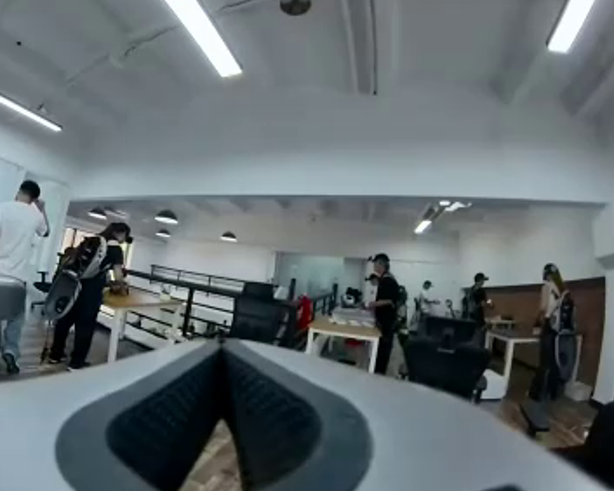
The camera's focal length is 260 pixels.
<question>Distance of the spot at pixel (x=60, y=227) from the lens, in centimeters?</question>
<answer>The spot at pixel (x=60, y=227) sits about 334.4 cm away.</answer>
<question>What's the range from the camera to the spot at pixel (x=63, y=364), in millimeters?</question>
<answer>It's 1814 mm away.</answer>
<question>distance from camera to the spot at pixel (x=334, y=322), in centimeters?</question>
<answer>Close to 340.1 cm.</answer>
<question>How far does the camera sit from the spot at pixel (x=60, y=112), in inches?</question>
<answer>Close to 112.0 in.</answer>
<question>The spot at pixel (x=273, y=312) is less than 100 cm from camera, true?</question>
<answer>no</answer>
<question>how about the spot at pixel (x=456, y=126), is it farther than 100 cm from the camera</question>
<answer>yes</answer>
